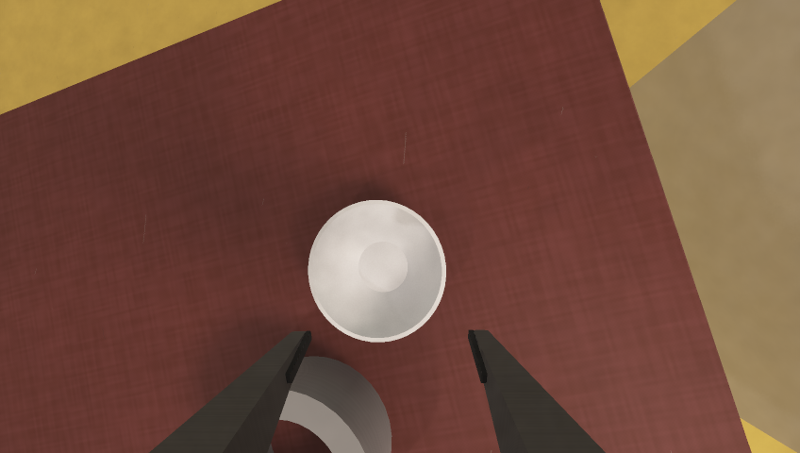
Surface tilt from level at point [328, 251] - 48 deg
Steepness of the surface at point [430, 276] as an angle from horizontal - 46 deg
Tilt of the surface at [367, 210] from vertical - 35 deg
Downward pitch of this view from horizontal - 81 deg
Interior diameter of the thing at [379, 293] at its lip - 0.083 meters
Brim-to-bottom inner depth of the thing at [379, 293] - 0.024 meters
